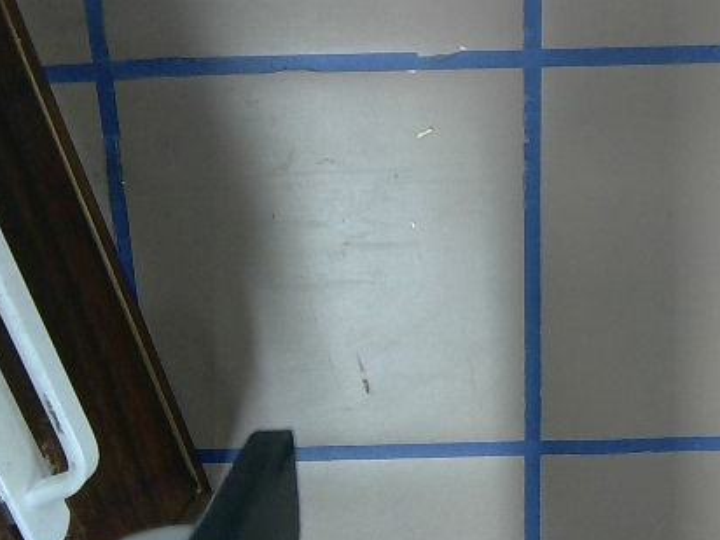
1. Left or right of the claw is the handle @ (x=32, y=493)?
Left
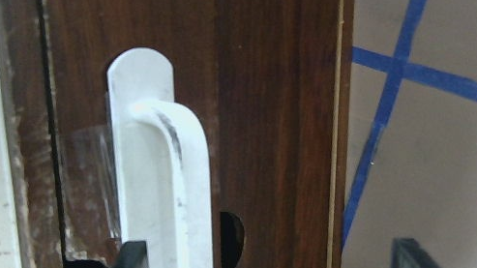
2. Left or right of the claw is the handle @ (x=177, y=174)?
Left
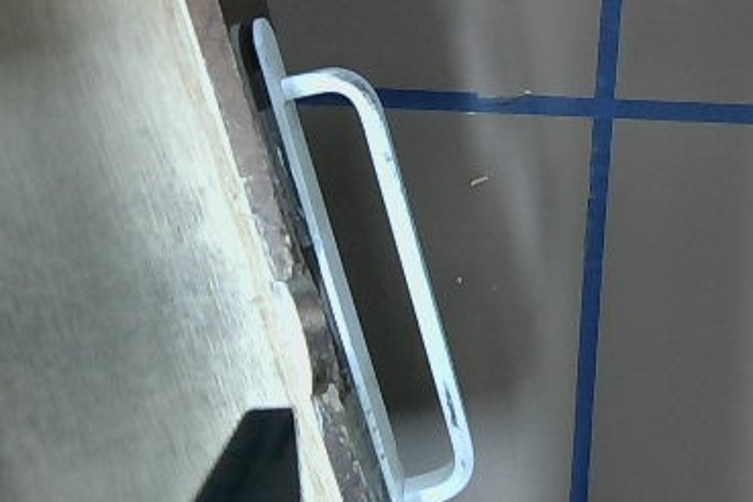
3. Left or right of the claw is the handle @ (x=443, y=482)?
Left
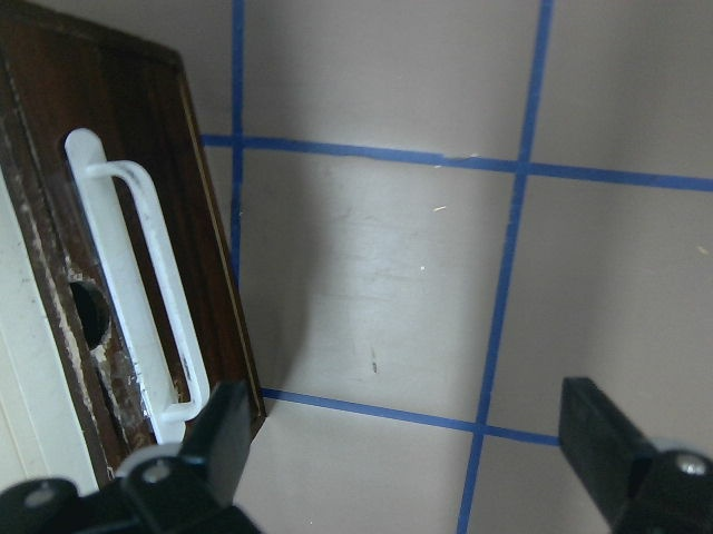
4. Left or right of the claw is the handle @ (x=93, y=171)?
Left
